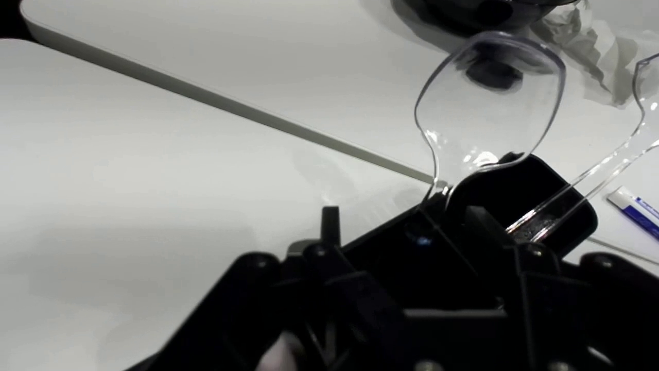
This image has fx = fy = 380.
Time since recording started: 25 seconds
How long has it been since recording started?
25 seconds

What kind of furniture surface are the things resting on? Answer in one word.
Table

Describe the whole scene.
A black robotic gripper reaches over a white surface, near a clear plastic utensil with a broad, rounded head. Another clear utensil is on the right, close to a small blue and white packet or tube. A dark, shiny object and some crumpled white paper or tissue are near the top.

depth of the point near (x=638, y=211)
That's 0.373 m.

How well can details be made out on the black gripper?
Much of the gripper is so dark that its details are hard to make out.

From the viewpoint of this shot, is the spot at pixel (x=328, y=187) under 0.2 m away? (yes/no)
no

